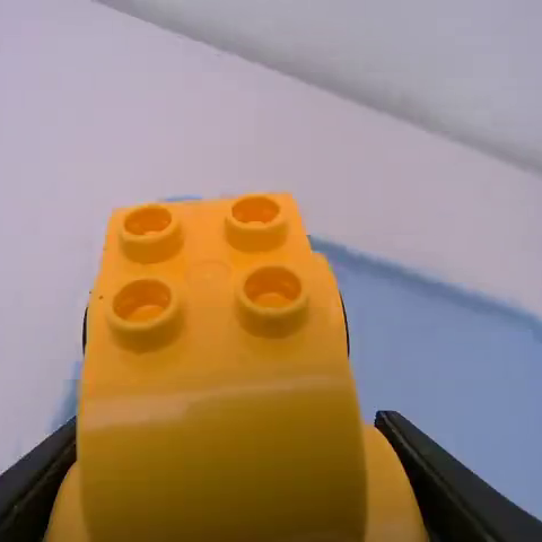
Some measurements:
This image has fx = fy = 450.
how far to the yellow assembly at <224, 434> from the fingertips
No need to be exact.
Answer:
The fingertips are 4 centimeters from the yellow assembly at <224, 434>.
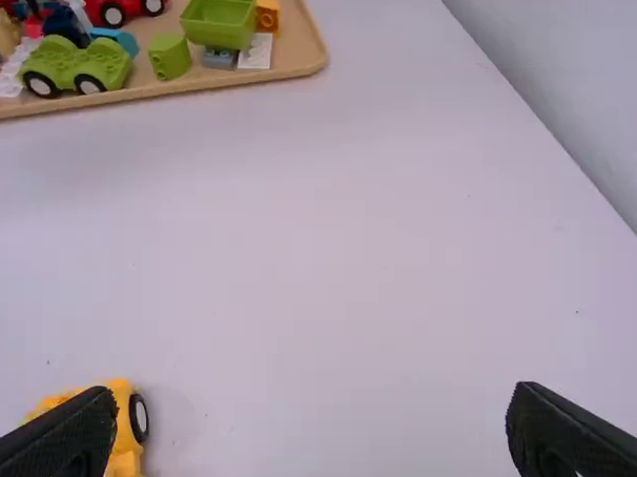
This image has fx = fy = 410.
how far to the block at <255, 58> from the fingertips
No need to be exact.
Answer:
The fingertips are 41 centimeters from the block at <255, 58>.
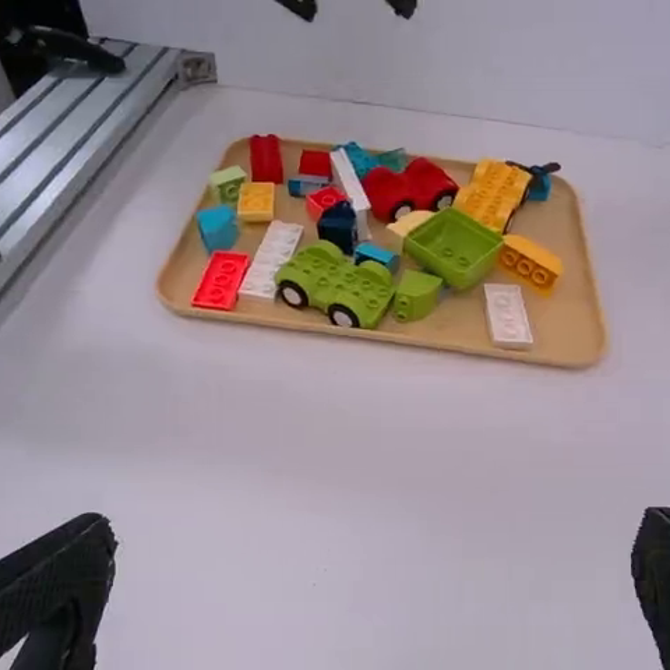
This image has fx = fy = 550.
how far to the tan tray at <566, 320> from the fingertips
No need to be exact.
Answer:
The fingertips are 42 centimeters from the tan tray at <566, 320>.
